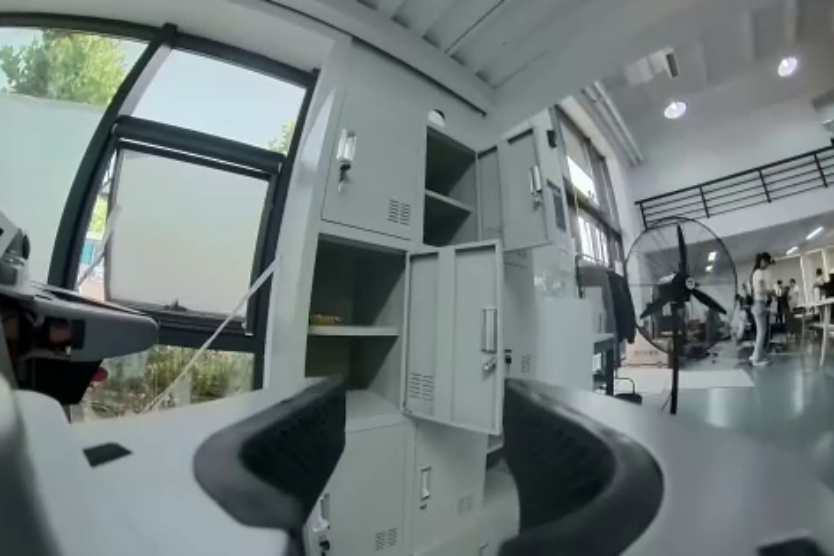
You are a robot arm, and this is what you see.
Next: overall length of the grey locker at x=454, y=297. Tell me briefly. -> 40.7 cm, roughly.
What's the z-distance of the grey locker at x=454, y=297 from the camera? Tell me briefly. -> About 60.9 cm.
